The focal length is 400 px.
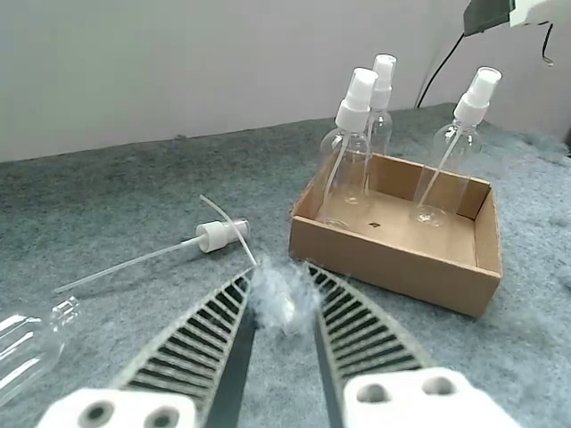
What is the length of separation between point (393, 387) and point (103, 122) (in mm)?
443

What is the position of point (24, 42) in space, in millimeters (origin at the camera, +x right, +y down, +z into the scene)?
(-237, -157, 363)

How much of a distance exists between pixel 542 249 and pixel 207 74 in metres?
0.397

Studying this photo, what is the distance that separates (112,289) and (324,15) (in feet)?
1.350

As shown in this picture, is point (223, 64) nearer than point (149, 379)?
No

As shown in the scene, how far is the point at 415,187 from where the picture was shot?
1.368 ft

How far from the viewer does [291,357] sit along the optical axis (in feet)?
0.835

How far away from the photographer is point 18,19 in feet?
1.154

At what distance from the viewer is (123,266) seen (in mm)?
286

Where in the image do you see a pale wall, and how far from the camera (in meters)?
(179, 62), 0.446 meters

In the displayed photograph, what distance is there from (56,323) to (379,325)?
23.6cm

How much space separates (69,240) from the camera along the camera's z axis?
1.058 feet

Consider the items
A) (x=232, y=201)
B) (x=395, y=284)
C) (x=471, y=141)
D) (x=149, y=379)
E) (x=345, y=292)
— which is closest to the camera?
(x=149, y=379)

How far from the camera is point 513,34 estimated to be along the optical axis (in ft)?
2.352

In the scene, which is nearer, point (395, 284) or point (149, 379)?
point (149, 379)

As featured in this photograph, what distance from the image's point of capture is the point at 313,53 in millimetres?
528

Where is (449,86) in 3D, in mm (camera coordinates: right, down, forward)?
(283, -227, 705)

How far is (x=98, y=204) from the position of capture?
36.6cm
